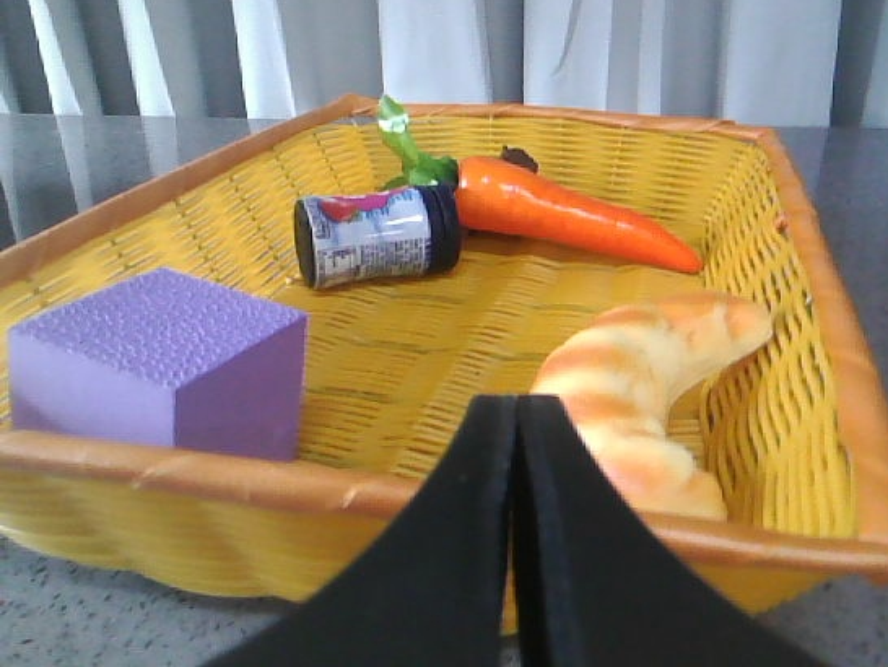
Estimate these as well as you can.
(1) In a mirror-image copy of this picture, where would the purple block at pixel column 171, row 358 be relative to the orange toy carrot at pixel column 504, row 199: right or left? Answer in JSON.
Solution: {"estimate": "right"}
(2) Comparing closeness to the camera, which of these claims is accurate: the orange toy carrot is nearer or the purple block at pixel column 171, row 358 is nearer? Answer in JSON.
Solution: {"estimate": "the purple block is nearer"}
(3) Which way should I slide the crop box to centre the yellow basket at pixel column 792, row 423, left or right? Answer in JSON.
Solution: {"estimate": "right"}
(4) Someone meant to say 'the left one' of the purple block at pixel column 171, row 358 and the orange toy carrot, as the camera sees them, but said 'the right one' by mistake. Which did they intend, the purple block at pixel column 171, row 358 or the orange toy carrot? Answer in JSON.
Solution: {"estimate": "the purple block"}
